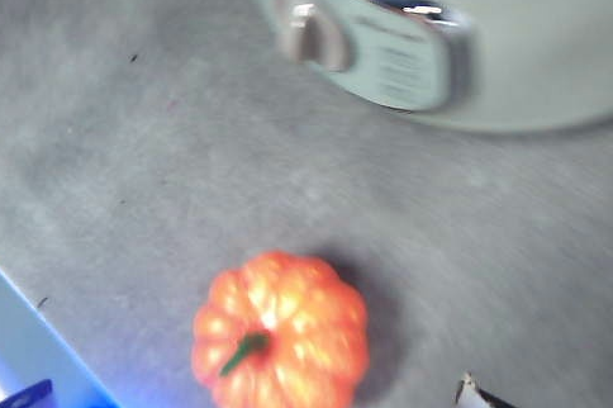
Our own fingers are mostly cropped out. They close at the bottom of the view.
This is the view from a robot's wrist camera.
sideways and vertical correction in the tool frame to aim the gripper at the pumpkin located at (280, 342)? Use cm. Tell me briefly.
Move 1.0 cm right and 4.2 cm down.

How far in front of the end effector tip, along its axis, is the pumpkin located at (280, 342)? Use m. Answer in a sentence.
Only counting the approach direction, the pumpkin located at (280, 342) is forward of the fingertip plane by 0.109 m.

